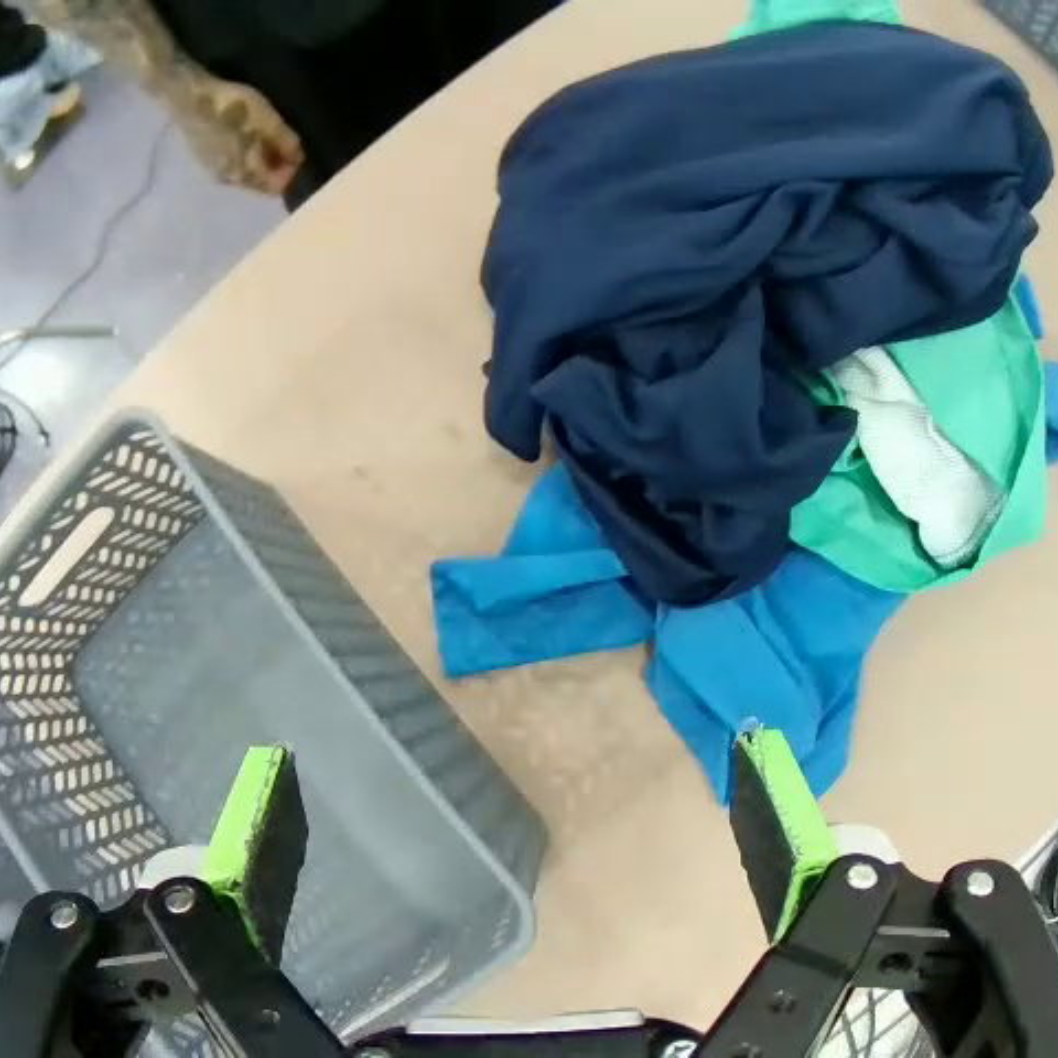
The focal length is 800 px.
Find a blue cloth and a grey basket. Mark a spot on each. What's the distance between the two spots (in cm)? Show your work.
Blue cloth: at (770, 655), depth ~ 35.9 cm
Grey basket: at (109, 671), depth ~ 45.3 cm
Offset in the image plane ~ 39.0 cm
Depth offset = 45.3 - 35.9 = 9.4 cm
Distance = sqrt(offset in the image plane**2 + depth offset**2) = sqrt(39.0**2 + 9.4**2) = 40.1 cm
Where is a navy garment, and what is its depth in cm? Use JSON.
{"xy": [735, 214], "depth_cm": 27.2}
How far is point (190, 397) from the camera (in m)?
0.467
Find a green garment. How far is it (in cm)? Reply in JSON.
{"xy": [975, 375], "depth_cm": 30.1}
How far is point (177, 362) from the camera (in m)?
0.470
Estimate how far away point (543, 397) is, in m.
0.307
